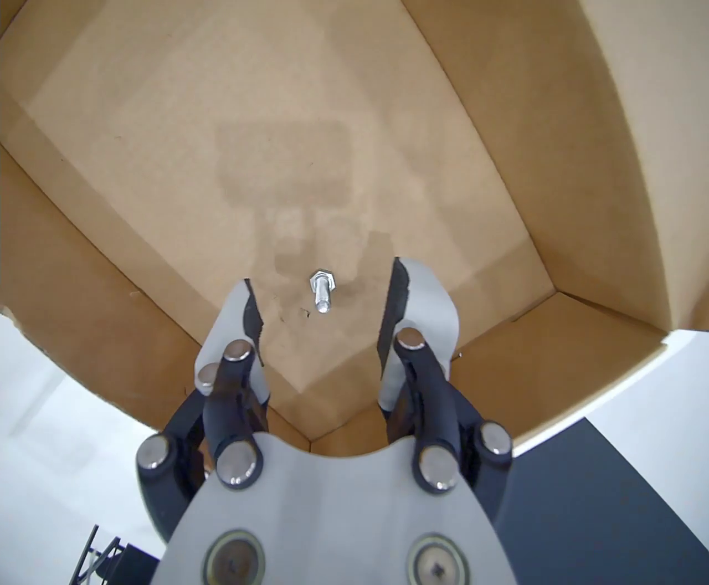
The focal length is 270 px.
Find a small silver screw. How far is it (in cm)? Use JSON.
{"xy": [323, 279], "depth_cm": 15.1}
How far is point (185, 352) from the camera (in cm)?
15.7
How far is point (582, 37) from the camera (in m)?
0.068
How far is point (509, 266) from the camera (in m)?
0.159
